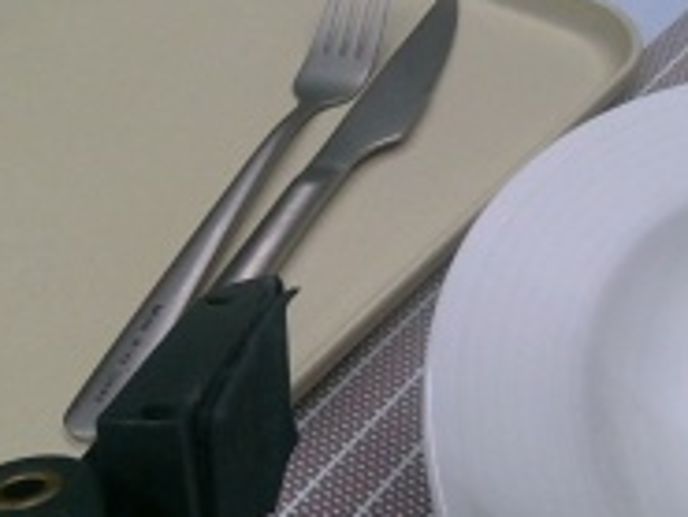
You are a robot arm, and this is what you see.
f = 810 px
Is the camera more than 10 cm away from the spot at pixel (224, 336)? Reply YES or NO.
NO.
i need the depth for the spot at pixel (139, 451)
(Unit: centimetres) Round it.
7
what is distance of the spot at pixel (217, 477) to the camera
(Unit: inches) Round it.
3
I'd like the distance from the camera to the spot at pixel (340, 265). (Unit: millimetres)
215
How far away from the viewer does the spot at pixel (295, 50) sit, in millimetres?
293
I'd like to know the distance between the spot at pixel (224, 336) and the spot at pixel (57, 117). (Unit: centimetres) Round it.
21
